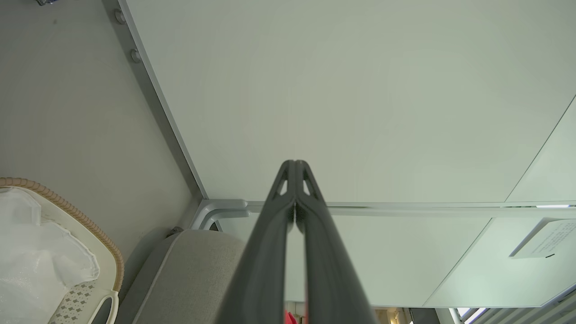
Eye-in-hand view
Prompt: What's the distance to the spot at (233,202) from the camera position? Roughly is fine.
Response: I'd estimate 0.87 m.

Prompt: What's the camera's distance to the spot at (172,276)? Roughly is fine.
Response: Close to 0.54 m.

Prompt: What is the distance between the camera and the spot at (482,224)? Roughly is fine.
Response: Depth: 0.77 m.

Prompt: From the camera's viewpoint, is the spot at (507,153) closer in than the spot at (171,151)? (yes/no)
Response: yes

Prompt: Please tell me the depth of the spot at (384,41) as seen from the camera. Roughly is fine.
Response: About 0.48 m.

Prompt: Is it more than 0.63 m from the camera to the spot at (415,284)? (yes/no)
Response: yes

Prompt: What's the spatial distance between the spot at (384,41) and the spot at (233,202)? Roughly is fine.
Response: Somewhere around 0.73 m.

